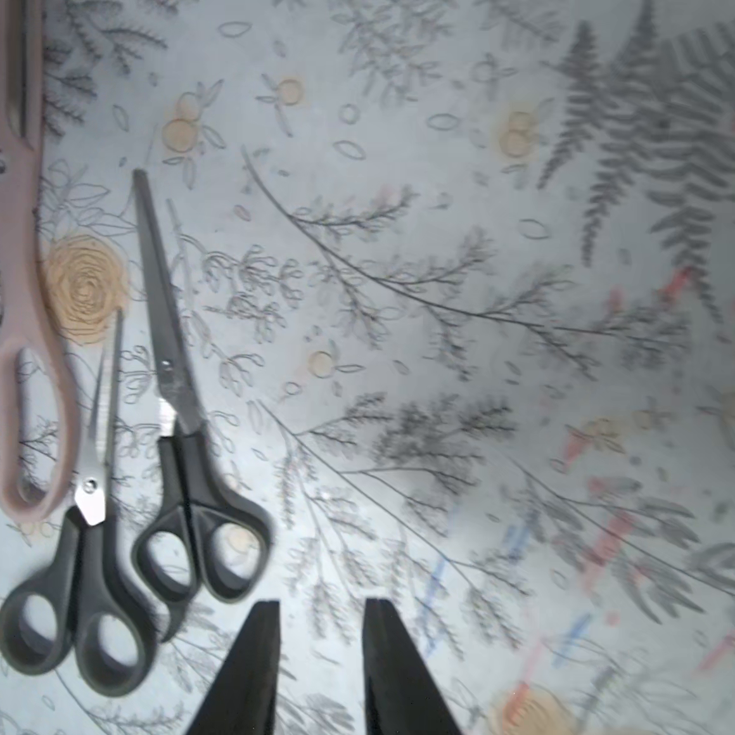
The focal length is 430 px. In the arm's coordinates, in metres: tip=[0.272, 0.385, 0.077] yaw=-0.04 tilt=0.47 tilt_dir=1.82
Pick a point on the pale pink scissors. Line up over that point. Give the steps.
Pale pink scissors: at (3, 140)
Going straight down, the gripper lands at: (346, 526)
Error right in the picture ≈ -0.125 m
Error up in the picture ≈ 0.130 m
Picture right, in the arm's axes = (cos(yaw), sin(yaw)) = (cos(-0.04), sin(-0.04)) = (0.999, -0.040)
Picture up, in the arm's axes = (-sin(yaw), cos(yaw)) = (0.040, 0.999)
Move = error right × picture right + error up × picture up = -0.125 × (0.999, -0.040) + 0.130 × (0.040, 0.999) = (-0.120, 0.135) m
New position = tip + move = (0.272, 0.385) + (-0.120, 0.135) = (0.152, 0.520) m
Distance to move = √((-0.120)² + 0.135²) = 0.181 m
Lined up to begin with (within 0.02 m)? 0.181 ≥ 0.02, so no
